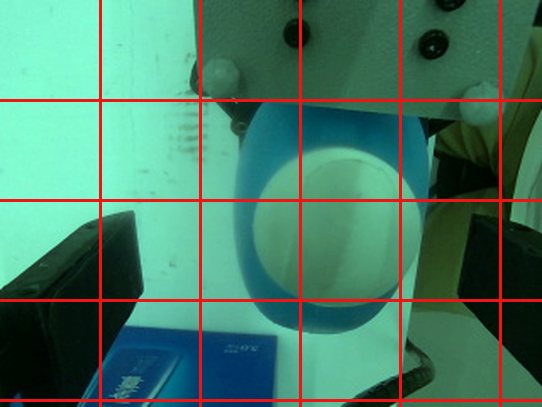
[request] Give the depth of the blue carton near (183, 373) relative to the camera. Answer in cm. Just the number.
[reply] 34
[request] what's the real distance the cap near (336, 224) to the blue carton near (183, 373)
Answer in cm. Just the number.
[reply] 32
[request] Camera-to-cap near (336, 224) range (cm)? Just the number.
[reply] 6
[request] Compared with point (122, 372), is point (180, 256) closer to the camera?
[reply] No.
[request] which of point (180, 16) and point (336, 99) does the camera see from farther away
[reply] point (180, 16)
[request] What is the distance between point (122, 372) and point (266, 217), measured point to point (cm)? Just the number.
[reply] 33
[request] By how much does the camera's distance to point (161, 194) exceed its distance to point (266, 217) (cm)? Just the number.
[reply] 31
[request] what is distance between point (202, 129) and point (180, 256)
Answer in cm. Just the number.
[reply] 14
